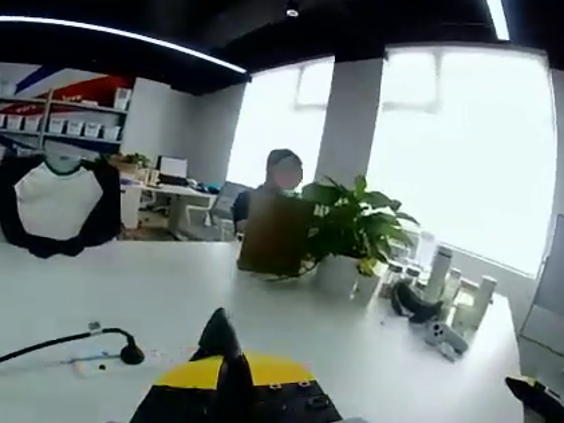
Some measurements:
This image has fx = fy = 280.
What is the depth value of the point at <215, 119>? Report lengths in feet.
Answer:
The depth is 15.2 feet.
Quick check: how far is the point at <357, 118> from the point at <406, 305>? Report lengths in feet.
Answer:
roughly 7.6 feet
camera to the point at <406, 305> distance pls
Report lengths in feet.
Answer:
I'd say 2.5 feet.
Let me know the depth of the point at <430, 114>. Report lengths in feet.
Answer:
It's roughly 7.1 feet from the lens.
At what distance from the camera does the point at <288, 118> appear? Report lengths in feet.
Answer:
Looks like 11.4 feet.
distance from the point at <251, 333> to the point at <430, 114>? Report lengths in feet.
Answer:
About 8.0 feet, straight-line.
The point at <251, 333>: more than 3 feet from the lens or not? True or false?
Answer:
False
